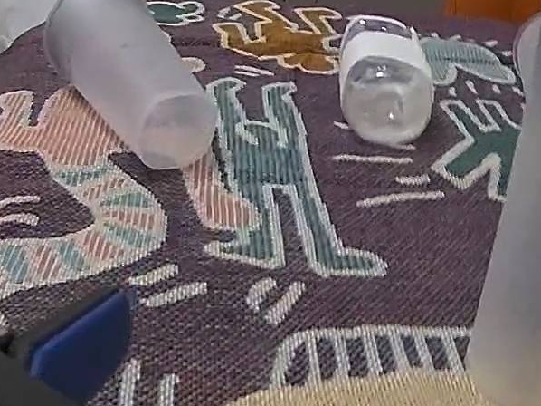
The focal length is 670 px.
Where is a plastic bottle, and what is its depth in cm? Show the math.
Location: (385, 81)
Edge pixels: (339, 81), (431, 81)
Size in the image = 431 − 339 = 92 px
Real size ≈ 6.2 cm
Distance = focal length × real size ÷ size in the image = 670 × 6.2 ÷ 92 = 45.2 cm
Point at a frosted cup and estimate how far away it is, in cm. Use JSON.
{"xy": [109, 48], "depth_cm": 40.6}
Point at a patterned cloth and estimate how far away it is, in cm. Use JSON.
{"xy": [305, 277], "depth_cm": 33.7}
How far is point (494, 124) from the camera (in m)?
0.53
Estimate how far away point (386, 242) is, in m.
0.38
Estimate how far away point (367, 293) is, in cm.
33.4
